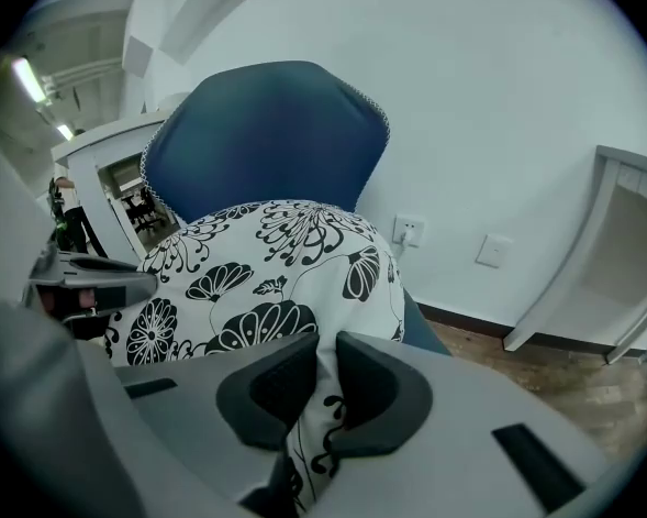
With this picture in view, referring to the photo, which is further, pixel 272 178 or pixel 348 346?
pixel 272 178

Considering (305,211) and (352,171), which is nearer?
(305,211)

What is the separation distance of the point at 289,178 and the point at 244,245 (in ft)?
0.550

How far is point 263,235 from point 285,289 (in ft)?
0.236

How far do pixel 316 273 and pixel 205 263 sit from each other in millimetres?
121

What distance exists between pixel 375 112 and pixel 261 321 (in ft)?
1.143

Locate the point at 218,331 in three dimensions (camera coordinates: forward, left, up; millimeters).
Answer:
(120, 87, -60)

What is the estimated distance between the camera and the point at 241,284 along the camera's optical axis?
0.146m

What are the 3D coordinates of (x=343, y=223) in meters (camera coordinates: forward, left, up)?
(0.144, -0.017, 0.031)

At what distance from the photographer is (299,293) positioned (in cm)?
12.5

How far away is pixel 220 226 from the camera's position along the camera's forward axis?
17.8cm

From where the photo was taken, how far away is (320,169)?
275 millimetres

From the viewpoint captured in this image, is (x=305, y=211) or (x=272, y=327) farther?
(x=305, y=211)

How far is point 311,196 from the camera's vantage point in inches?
11.57

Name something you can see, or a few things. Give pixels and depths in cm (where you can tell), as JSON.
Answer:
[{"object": "white wall", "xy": [508, 114]}, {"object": "cushion", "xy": [261, 279], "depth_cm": 14.7}]

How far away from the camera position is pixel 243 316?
0.127 metres

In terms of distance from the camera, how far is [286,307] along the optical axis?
12.5 centimetres

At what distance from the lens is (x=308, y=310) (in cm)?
11.6
